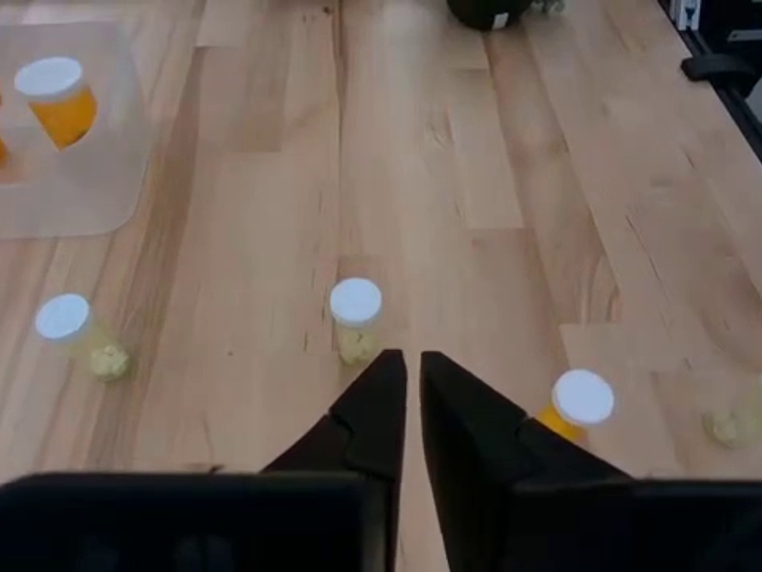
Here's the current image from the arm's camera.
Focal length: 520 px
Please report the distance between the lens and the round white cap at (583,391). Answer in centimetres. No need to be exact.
I'd estimate 24 centimetres.
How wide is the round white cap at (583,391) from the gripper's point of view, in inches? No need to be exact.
Probably around 1 inch.
